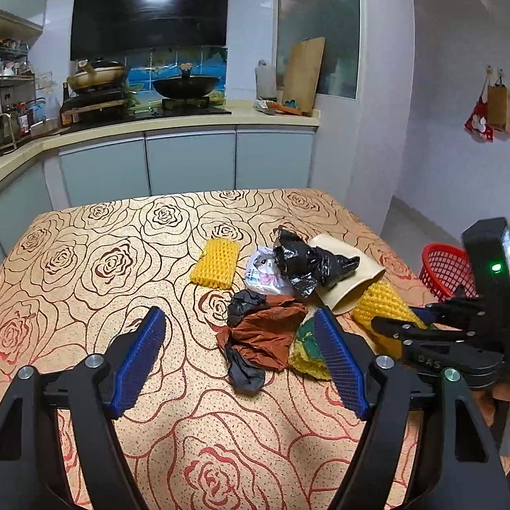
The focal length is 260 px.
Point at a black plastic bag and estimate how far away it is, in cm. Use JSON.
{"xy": [308, 267], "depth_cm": 24.4}
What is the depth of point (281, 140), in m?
1.027
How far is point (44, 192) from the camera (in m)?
0.784
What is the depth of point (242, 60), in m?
1.224
